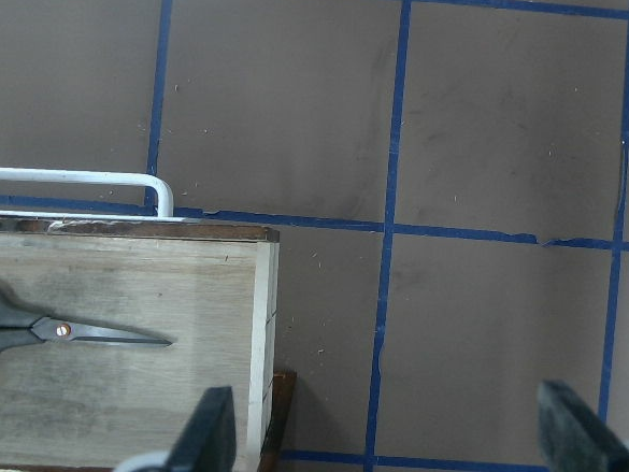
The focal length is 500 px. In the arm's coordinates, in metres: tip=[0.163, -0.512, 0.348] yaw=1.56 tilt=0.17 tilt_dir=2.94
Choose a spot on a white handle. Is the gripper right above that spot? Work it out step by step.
White handle: pixel (6, 173)
Spot straight below the gripper: (350, 292)
Offset right in the image ≈ -0.250 m
Offset up in the image ≈ 0.105 m
Image right, in the arm's axes = (cos(yaw), sin(yaw)) = (cos(1.56), sin(1.56)) = (0.011, 1.000)
Image up, in the arm's axes = (-sin(yaw), cos(yaw)) = (-1.000, 0.011)
Move = offset right × image right + offset up × image up = -0.250 × (0.011, 1.000) + 0.105 × (-1.000, 0.011) = (-0.108, -0.249) m
New position = tip + move = (0.163, -0.512) + (-0.108, -0.249) = (0.055, -0.761) m
Distance to move = √((-0.108)² + (-0.249)²) = 0.271 m
Lined up (within 0.02 m)? 0.271 ≥ 0.02, so no
